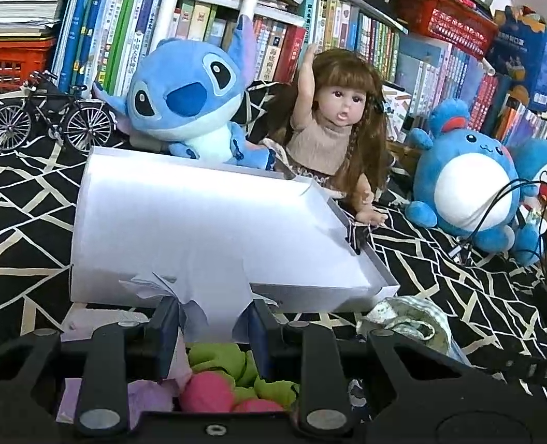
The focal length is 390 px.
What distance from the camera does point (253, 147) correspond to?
1.739 feet

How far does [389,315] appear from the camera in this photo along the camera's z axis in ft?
1.010

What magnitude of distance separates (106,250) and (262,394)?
193 mm

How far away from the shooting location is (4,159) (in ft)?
1.268

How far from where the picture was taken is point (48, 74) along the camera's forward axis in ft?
1.368

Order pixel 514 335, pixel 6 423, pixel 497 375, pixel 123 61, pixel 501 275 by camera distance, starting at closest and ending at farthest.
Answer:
pixel 6 423 < pixel 497 375 < pixel 514 335 < pixel 123 61 < pixel 501 275

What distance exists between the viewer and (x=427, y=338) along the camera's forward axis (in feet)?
0.914

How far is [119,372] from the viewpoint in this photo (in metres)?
0.069

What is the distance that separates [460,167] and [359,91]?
22.8 centimetres

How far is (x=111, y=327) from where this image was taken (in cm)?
8.8

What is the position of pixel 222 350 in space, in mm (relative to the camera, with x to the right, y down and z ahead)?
(-31, 82, 237)

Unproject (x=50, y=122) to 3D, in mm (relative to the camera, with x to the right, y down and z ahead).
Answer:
(-288, -131, 433)

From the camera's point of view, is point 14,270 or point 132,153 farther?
point 132,153

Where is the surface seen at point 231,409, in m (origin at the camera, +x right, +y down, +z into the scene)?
(-0.021, 0.107, 0.202)

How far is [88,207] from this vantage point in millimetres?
359

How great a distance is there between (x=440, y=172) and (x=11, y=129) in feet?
2.121

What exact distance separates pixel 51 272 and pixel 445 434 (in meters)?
0.302

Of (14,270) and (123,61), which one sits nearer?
(14,270)

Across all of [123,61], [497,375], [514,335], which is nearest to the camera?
[497,375]

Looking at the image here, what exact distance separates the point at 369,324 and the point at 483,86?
27.70 inches

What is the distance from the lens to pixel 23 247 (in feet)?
0.922

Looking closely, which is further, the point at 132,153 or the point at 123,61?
the point at 123,61

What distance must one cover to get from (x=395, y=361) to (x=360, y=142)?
512 mm
